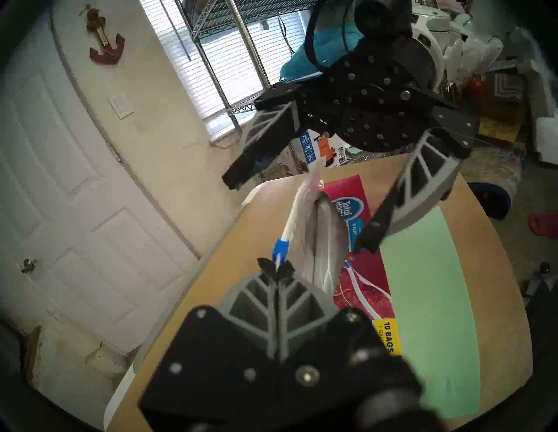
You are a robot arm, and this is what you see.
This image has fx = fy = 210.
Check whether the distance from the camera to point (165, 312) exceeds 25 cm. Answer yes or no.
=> yes
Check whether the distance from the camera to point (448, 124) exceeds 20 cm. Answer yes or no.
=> no
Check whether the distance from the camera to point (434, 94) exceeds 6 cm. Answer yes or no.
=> yes
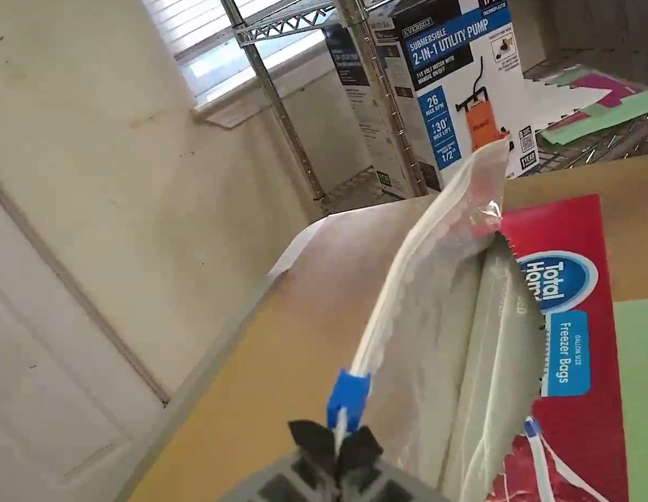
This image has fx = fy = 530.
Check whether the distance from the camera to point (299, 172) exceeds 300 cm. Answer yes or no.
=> no
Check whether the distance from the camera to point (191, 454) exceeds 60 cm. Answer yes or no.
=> no
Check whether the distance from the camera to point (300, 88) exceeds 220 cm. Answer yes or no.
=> no
